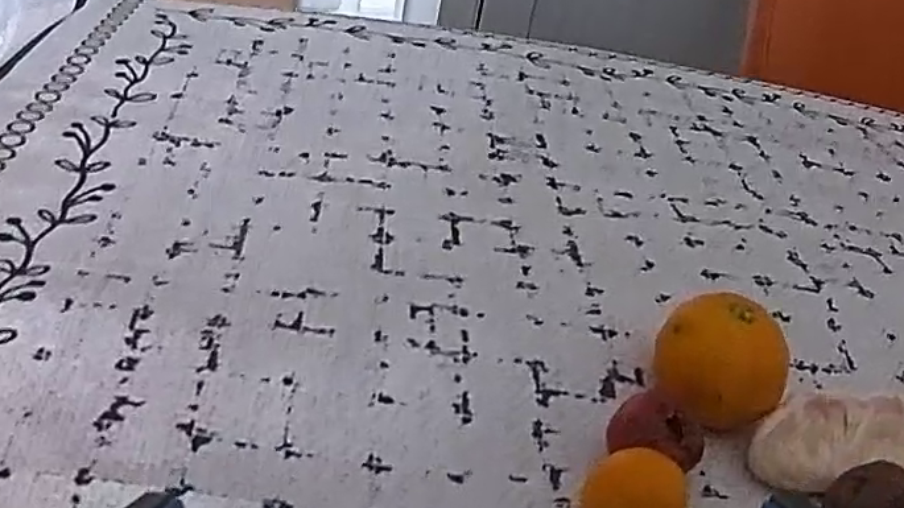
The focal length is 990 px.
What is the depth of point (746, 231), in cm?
36.4
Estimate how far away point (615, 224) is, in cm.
35.1
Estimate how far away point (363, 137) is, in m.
0.376
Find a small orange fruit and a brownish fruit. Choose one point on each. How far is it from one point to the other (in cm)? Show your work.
Small orange fruit: pixel (718, 347), depth ≈ 25.3 cm
Brownish fruit: pixel (652, 425), depth ≈ 23.4 cm
Difference across the image ≈ 2.7 cm
Depth difference = 25.3 - 23.4 = 1.9 cm
Straight-line distance = √(difference across the image² + depth difference²) = √(2.7² + 1.9²) = 3.3 cm
